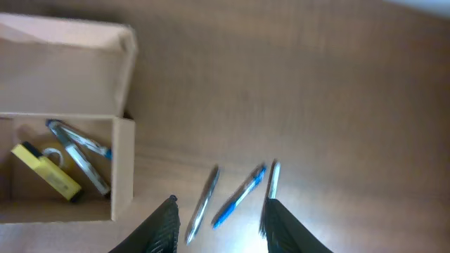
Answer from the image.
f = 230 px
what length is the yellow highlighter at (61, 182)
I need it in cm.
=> 11.6 cm
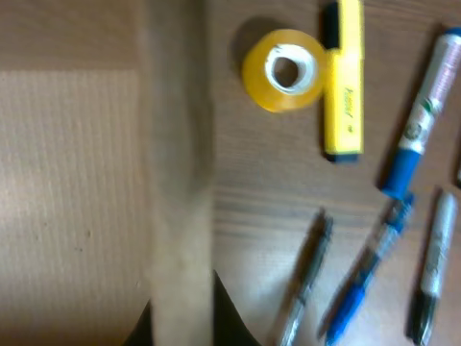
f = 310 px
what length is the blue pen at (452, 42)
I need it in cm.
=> 14.0 cm
